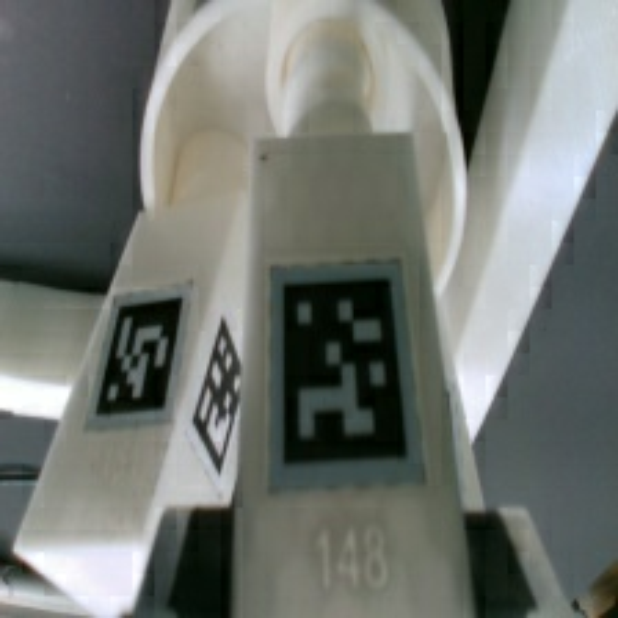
the spot at (211, 293) camera range = 12.7 cm
the spot at (602, 329) camera depth = 20.5 cm
farther from camera (the spot at (326, 73) vs the spot at (517, 379)) = the spot at (517, 379)
